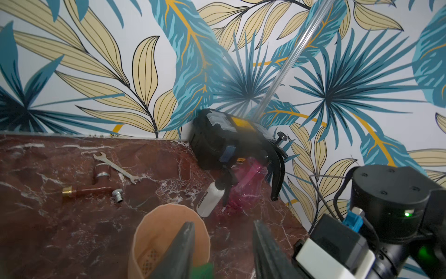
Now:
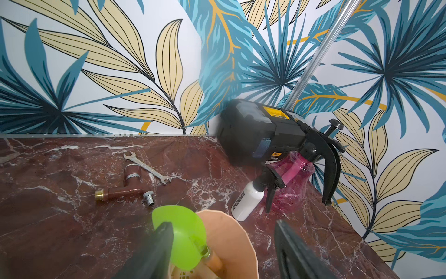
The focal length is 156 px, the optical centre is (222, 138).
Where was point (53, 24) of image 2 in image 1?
[30, 28]
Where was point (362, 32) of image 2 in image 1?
[311, 63]
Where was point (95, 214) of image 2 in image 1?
[61, 210]
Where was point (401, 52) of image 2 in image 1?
[336, 83]
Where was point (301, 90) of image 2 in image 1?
[265, 105]
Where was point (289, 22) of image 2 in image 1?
[254, 48]
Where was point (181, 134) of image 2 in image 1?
[154, 137]
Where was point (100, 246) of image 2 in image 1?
[66, 238]
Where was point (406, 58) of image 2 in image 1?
[339, 88]
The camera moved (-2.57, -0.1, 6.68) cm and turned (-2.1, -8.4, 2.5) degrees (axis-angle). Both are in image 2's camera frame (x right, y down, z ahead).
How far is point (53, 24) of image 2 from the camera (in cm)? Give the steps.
Same point in image 1: (30, 28)
Lens distortion: small, but non-square pixels can throw off triangulation
Depth by eye ≈ 31.5 cm
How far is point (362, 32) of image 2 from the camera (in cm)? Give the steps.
Same point in image 1: (311, 63)
Lens distortion: small, but non-square pixels can throw off triangulation
Depth by eye ≈ 60.9 cm
